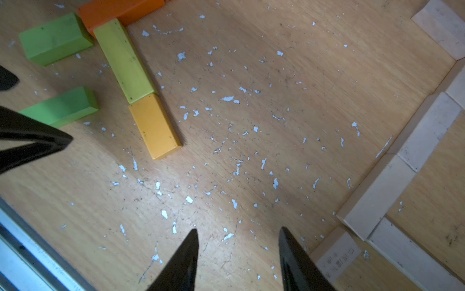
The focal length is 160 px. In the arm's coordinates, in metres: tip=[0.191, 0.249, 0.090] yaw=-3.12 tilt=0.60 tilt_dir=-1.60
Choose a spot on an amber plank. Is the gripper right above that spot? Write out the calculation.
Amber plank: at (155, 125)
Where the gripper would land: (231, 205)
Offset right in the image: about -0.079 m
Offset up in the image: about 0.077 m
Image right, in the arm's axes = (cos(yaw), sin(yaw)) = (cos(-3.12), sin(-3.12)) = (-1.000, -0.022)
Image up, in the arm's axes = (-sin(yaw), cos(yaw)) = (0.022, -1.000)
Move = offset right * image right + offset up * image up = -0.079 * (-1.000, -0.022) + 0.077 * (0.022, -1.000) = (0.081, -0.075) m
Target = tip + move = (0.191, 0.249) + (0.081, -0.075) = (0.272, 0.174) m
Distance to move = sqrt(0.081^2 + (-0.075)^2) = 0.110 m
Lined up (within 0.02 m)? 0.110 >= 0.02, so no
